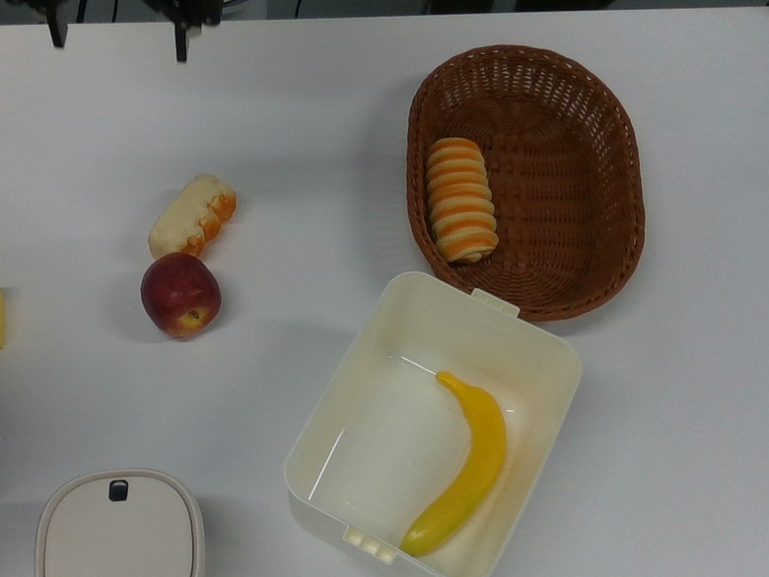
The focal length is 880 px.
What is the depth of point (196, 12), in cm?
61.8
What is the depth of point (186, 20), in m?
0.618
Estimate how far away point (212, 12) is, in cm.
60.9
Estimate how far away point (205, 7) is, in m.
0.606
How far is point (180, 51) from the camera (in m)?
0.651
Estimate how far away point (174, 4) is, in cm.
60.8
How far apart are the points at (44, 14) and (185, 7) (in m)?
0.101
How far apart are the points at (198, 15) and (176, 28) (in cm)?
2.0
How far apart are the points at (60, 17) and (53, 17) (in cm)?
1.9
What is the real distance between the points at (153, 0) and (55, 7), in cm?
8.2
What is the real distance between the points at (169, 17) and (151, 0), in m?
0.022
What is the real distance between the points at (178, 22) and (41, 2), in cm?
9.6
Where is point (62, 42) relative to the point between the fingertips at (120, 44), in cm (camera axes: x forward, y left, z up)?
-0.8, 4.2, -0.1
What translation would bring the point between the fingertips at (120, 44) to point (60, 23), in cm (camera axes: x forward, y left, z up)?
-1.8, 4.1, 1.0
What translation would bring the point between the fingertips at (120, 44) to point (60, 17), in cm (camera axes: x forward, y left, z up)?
-2.0, 4.1, 1.3
